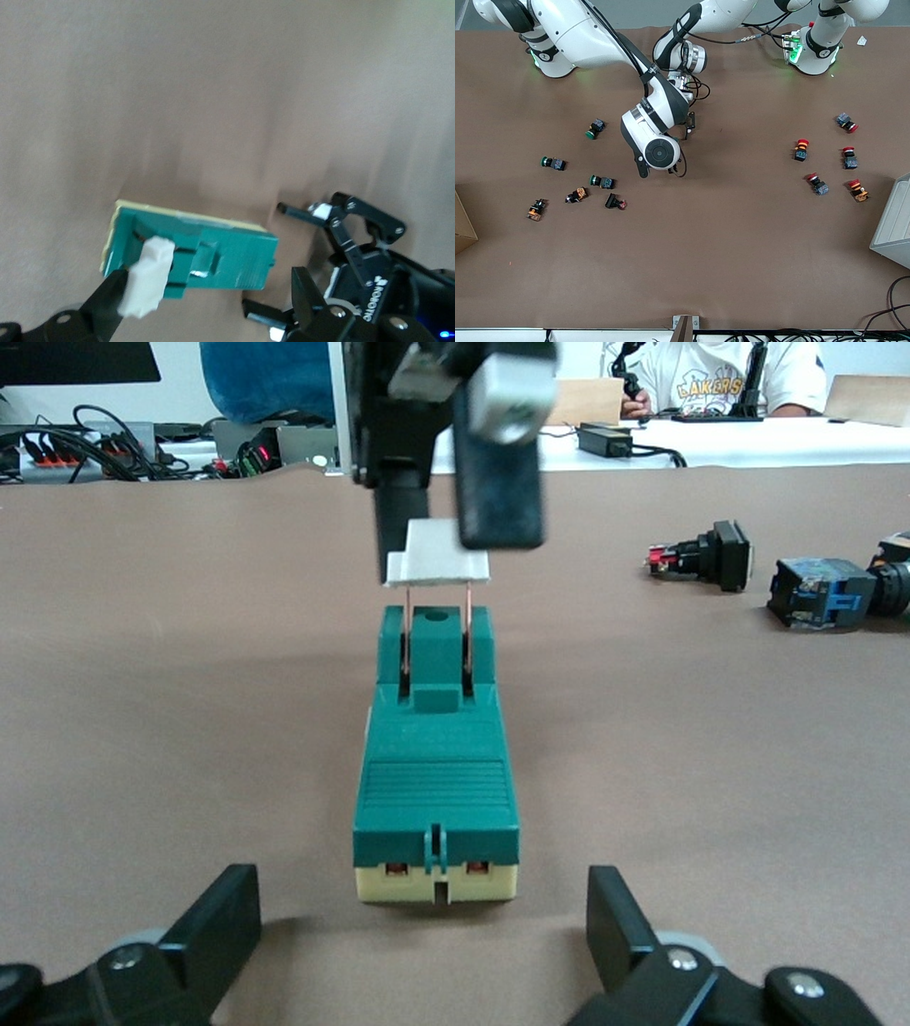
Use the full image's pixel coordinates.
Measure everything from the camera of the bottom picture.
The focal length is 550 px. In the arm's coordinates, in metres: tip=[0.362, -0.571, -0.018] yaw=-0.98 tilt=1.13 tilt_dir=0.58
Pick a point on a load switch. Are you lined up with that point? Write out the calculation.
Load switch: at (434, 769)
Where the gripper would land, going straight down: (424, 899)
Error right in the image ≈ 0.004 m
Error up in the image ≈ 0.015 m
Image right, in the arm's axes = (cos(yaw), sin(yaw)) = (cos(-0.98), sin(-0.98)) = (0.557, -0.830)
Image up, in the arm's axes = (-sin(yaw), cos(yaw)) = (0.830, 0.557)
Move = error right * image right + error up * image up = 0.004 * (0.557, -0.830) + 0.015 * (0.830, 0.557) = (0.015, 0.005) m
Target = tip + move = (0.362, -0.571) + (0.015, 0.005) = (0.377, -0.566) m
Length of the move = sqrt(0.015^2 + 0.005^2) = 0.016 m
Lined up (within 0.02 m)? 0.016 < 0.02, so yes
